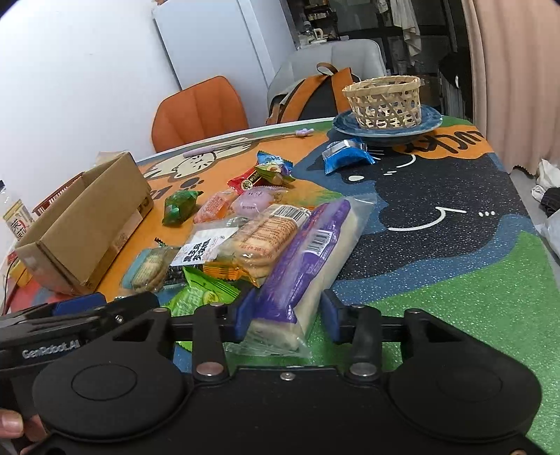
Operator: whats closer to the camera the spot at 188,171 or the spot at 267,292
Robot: The spot at 267,292.
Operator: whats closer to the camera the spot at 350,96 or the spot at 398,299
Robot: The spot at 398,299.
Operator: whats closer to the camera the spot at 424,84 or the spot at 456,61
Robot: The spot at 456,61.
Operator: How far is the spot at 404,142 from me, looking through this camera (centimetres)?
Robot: 30.5 centimetres.
